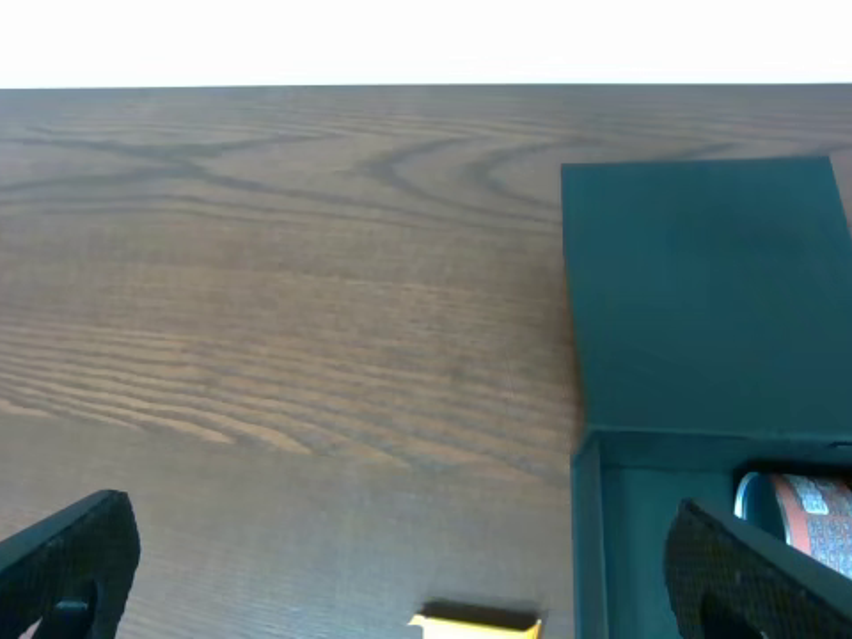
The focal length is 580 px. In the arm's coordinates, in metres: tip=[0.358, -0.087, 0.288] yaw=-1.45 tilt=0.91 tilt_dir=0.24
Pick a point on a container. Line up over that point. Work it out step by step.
Container: at (748, 302)
Spot straight below the gripper: (458, 577)
Gap right in the picture ≈ 0.192 m
Gap up in the picture ≈ 0.160 m
Picture right, in the arm's axes = (cos(yaw), sin(yaw)) = (cos(-1.45), sin(-1.45)) = (0.121, -0.993)
Picture up, in the arm's axes = (-sin(yaw), cos(yaw)) = (0.993, 0.121)
Move = gap right · picture right + gap up · picture up = 0.192 · (0.121, -0.993) + 0.160 · (0.993, 0.121) = (0.182, -0.171) m
Goal = tip + move = (0.358, -0.087) + (0.182, -0.171) = (0.540, -0.258) m
Length of the move = √(0.182² + (-0.171)²) = 0.250 m
Lined up before moving (within 0.02 m)? 0.250 ≥ 0.02, so no
